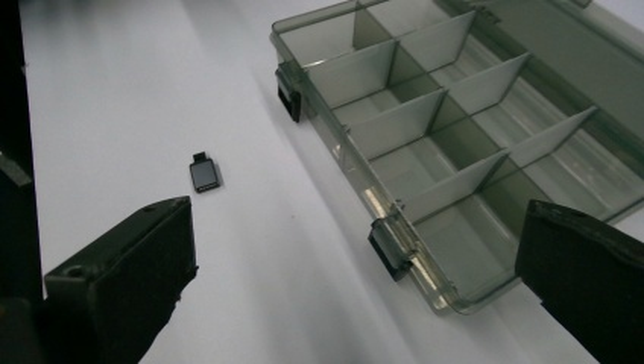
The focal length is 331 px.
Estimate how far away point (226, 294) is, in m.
0.167
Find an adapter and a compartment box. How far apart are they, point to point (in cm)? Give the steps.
Adapter: at (203, 175), depth ≈ 19.5 cm
Compartment box: at (456, 143), depth ≈ 19.0 cm
Gap across the image ≈ 14.8 cm
Depth gap = 19.5 - 19.0 = 0.5 cm
Total distance = √(gap across the image² + depth gap²) = √(14.8² + 0.5²) = 14.8 cm
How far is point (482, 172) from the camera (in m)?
0.165
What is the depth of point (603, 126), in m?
0.176
